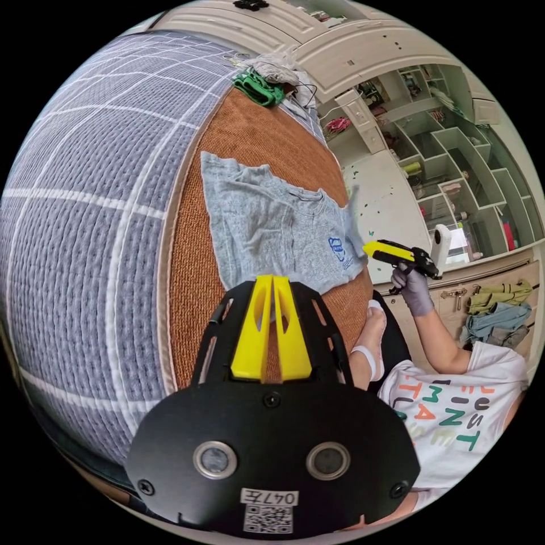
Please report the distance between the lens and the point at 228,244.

~14 inches

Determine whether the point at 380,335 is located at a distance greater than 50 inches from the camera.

no

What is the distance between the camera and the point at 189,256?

~11 inches

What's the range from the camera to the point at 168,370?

~8 inches

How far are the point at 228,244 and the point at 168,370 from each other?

~11 inches

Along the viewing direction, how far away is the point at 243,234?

~14 inches

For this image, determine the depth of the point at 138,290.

~8 inches

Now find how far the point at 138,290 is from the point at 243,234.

~10 inches

